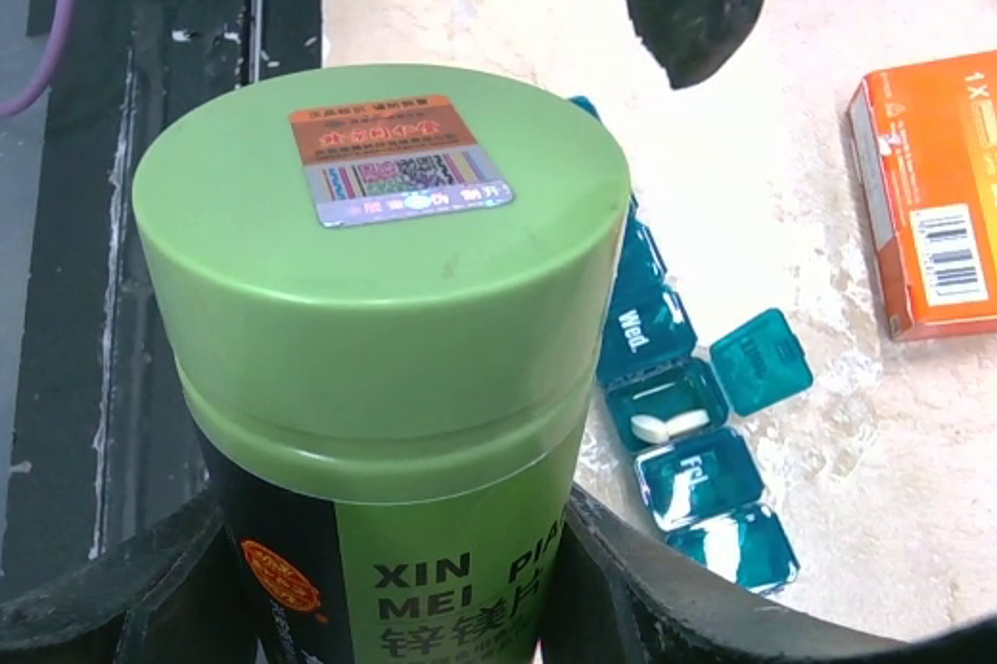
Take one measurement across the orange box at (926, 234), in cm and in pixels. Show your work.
Actual size: about 10.2 cm
Edges: (926, 62), (926, 338)
Size in pixels = 338 - 62 = 276 px
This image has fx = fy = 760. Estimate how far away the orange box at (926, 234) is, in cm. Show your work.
Depth = focal length * actual size / size in pixels = 760 * 10.2 / 276 = 28.1 cm
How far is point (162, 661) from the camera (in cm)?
8.1
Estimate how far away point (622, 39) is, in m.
0.33
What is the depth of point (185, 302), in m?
0.07
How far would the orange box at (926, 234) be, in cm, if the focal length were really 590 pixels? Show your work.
Depth = focal length * actual size / size in pixels = 590 * 10.2 / 276 = 21.8 cm
